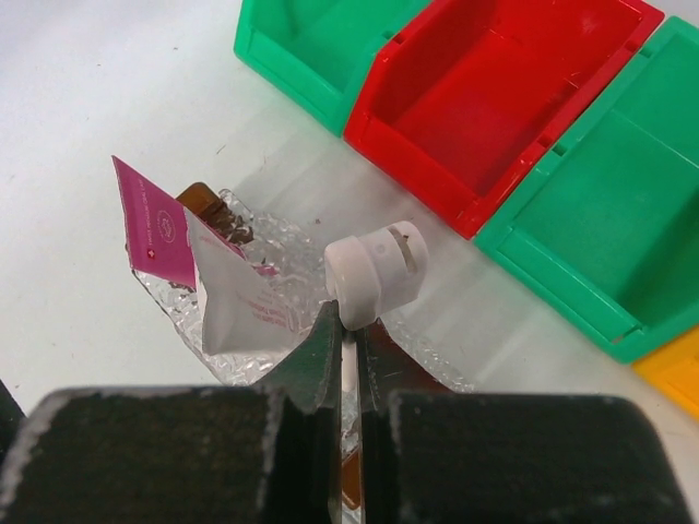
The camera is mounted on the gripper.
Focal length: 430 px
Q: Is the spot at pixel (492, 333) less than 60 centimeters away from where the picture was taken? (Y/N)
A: Y
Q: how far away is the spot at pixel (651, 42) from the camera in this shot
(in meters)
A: 0.270 meters
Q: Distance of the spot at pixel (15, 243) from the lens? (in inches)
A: 13.4 inches
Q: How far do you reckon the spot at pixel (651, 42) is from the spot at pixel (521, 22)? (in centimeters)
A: 10.3 centimeters
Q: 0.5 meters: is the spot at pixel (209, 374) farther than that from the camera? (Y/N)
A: N
